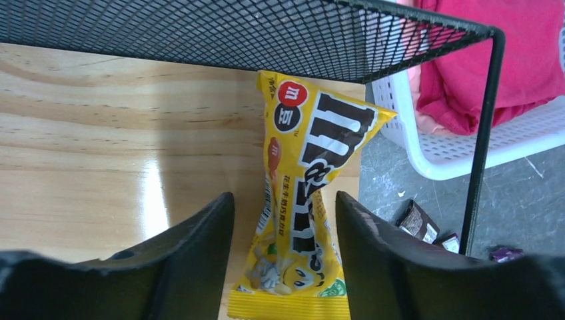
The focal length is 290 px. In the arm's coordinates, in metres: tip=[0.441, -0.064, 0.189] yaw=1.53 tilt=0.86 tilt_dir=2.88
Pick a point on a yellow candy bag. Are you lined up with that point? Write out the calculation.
Yellow candy bag: pixel (322, 123)
Where the gripper would land if lowered straight down: (283, 196)
Gap right in the picture ≈ 0.005 m
Gap up in the picture ≈ 0.035 m
Picture right, in the arm's axes = (cos(yaw), sin(yaw)) = (cos(1.53), sin(1.53)) = (0.041, 0.999)
Picture up, in the arm's axes = (-sin(yaw), cos(yaw)) = (-0.999, 0.041)
Move = gap right · picture right + gap up · picture up = 0.005 · (0.041, 0.999) + 0.035 · (-0.999, 0.041) = (-0.035, 0.006) m
Goal = tip + move = (0.441, -0.064) + (-0.035, 0.006) = (0.406, -0.058) m
Length of the move = √((-0.035)² + 0.006²) = 0.036 m
Lined up (within 0.02 m)? 0.036 ≥ 0.02, so no
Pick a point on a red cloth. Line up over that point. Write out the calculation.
Red cloth: pixel (528, 19)
Where the gripper would land if lowered straight down: (283, 196)
Gap right in the picture ≈ 0.322 m
Gap up in the picture ≈ 0.171 m
Picture right, in the arm's axes = (cos(yaw), sin(yaw)) = (cos(1.53), sin(1.53)) = (0.041, 0.999)
Picture up, in the arm's axes = (-sin(yaw), cos(yaw)) = (-0.999, 0.041)
Move = gap right · picture right + gap up · picture up = 0.322 · (0.041, 0.999) + 0.171 · (-0.999, 0.041) = (-0.158, 0.329) m
Goal = tip + move = (0.441, -0.064) + (-0.158, 0.329) = (0.283, 0.265) m
Length of the move = √((-0.158)² + 0.329²) = 0.365 m
Lined up already (within 0.02 m)? 0.365 ≥ 0.02, so no
